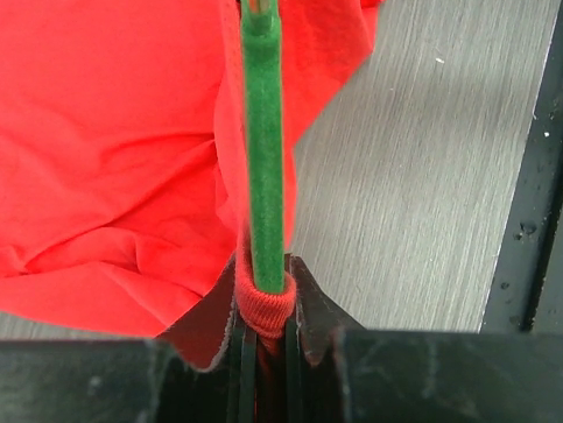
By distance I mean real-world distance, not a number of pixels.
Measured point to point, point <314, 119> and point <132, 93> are 19 cm apart.
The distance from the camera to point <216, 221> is 45 cm.
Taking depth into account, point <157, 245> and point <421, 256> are 25 cm apart.
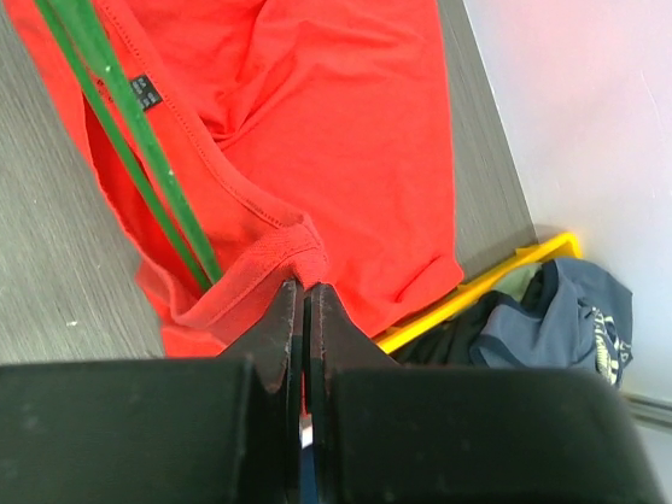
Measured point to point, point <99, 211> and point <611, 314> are 62 cm apart.
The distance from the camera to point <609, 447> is 3 cm.
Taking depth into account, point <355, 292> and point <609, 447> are 49 cm apart.
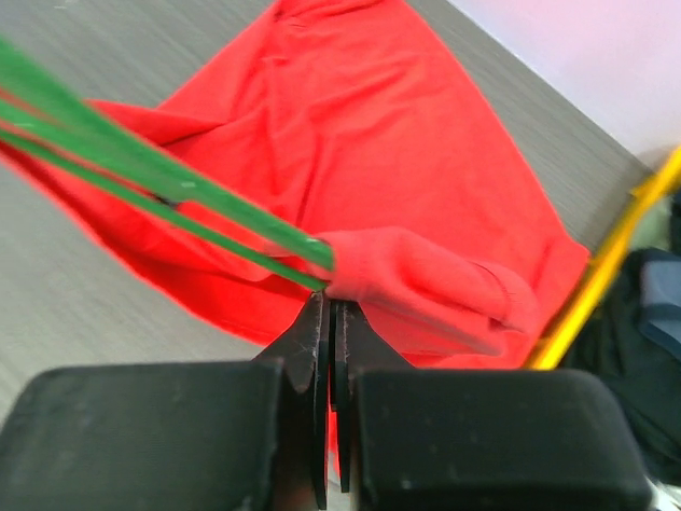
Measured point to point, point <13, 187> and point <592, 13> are 65 cm apart.
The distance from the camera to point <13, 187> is 42 cm.
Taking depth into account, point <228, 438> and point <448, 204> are 47 cm apart.
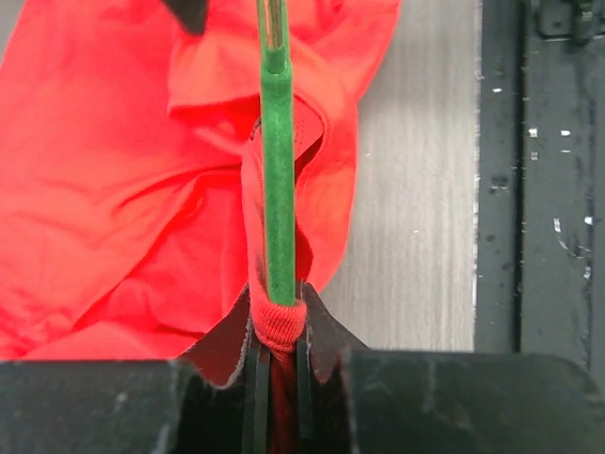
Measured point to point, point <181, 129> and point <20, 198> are 23 cm apart.
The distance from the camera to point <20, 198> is 51 cm.
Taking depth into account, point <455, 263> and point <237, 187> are 24 cm apart.
